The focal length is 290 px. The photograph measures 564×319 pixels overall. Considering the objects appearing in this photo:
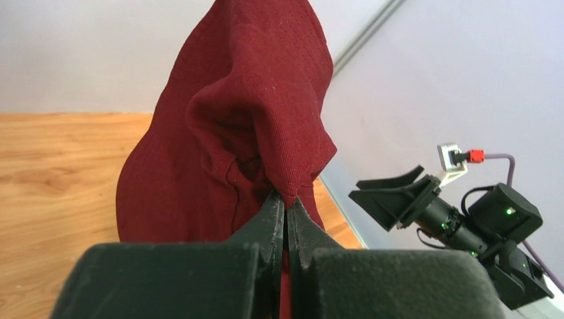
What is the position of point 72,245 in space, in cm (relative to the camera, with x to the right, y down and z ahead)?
(-33.7, 13.1, 44.5)

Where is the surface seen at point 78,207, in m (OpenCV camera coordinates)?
(-0.354, 0.076, 0.481)

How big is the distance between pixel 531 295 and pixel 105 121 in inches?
31.72

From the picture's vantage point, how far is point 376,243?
0.934 metres

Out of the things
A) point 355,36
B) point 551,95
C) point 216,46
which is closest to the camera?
point 216,46

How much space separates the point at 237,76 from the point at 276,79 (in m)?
0.018

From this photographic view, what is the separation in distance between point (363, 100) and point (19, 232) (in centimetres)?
85.8

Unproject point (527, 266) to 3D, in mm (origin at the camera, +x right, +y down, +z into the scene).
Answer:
(351, 152, 414)

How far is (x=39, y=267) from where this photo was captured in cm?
40.8

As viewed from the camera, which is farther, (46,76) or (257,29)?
(46,76)

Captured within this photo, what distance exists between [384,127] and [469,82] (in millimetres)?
247

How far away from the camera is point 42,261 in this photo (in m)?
0.413

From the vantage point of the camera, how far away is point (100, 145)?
0.568 meters

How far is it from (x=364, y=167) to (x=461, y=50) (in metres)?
0.414

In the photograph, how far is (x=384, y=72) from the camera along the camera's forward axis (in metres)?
0.855

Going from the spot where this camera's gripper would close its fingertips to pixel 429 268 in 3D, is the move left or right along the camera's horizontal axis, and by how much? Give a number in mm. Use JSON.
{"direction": "right", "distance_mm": 17}

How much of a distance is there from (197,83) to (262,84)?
0.063 meters

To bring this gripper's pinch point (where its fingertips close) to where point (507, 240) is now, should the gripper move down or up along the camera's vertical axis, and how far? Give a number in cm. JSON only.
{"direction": "down", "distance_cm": 9.4}

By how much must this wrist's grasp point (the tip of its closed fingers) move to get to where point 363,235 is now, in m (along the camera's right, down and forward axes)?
(0.254, 0.224, 0.800)

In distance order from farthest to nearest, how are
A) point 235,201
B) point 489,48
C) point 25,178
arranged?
point 489,48, point 25,178, point 235,201

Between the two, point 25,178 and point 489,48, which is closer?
point 25,178

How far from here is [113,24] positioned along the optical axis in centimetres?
46.9

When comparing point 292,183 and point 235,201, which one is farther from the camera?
point 235,201

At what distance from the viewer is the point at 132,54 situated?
0.535 meters

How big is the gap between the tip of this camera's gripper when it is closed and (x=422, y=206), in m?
0.345

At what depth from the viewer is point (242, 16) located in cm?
15.2

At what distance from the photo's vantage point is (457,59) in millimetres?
731
